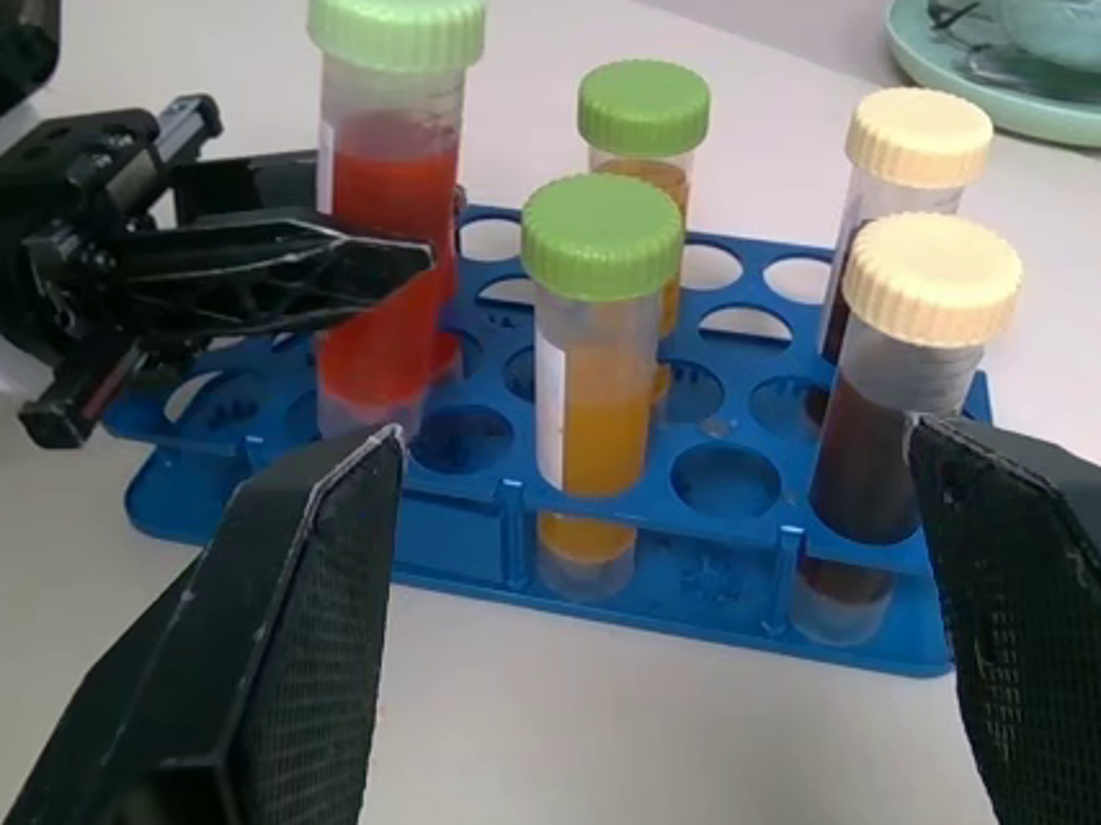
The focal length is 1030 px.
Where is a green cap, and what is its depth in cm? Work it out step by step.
Position in the image: (599, 233)
Edge pixels: (522, 237), (682, 237)
Apparent size = 682 - 522 = 160 px
Physical size ≈ 3.4 cm
Distance from the camera = focal length * physical size / apparent size = 1030 * 3.4 / 160 = 21.9 cm
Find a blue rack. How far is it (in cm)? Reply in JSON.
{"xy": [723, 516], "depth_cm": 26.3}
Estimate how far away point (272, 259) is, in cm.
21.8
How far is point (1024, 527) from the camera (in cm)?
7.8
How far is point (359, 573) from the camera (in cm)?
8.6
